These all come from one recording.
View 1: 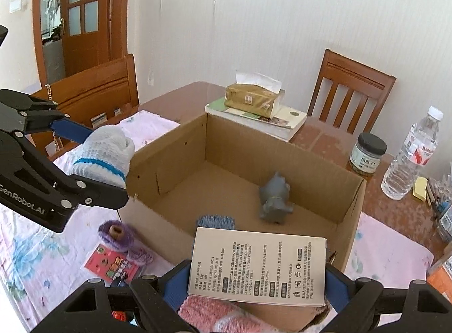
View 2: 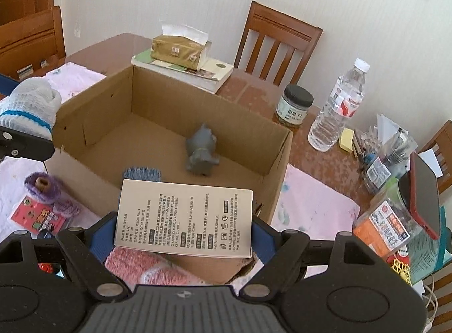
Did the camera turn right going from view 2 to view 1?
No.
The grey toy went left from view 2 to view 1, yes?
No.
